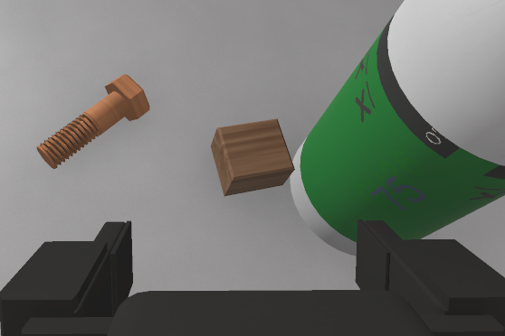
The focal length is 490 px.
The bottle is located 0.071 meters from the end effector's fingertips.
The block is located 0.046 meters from the end effector's fingertips.
The bolt is located 0.082 meters from the end effector's fingertips.
Point column 381, row 9 is located 0.179 meters from the end effector's fingertips.
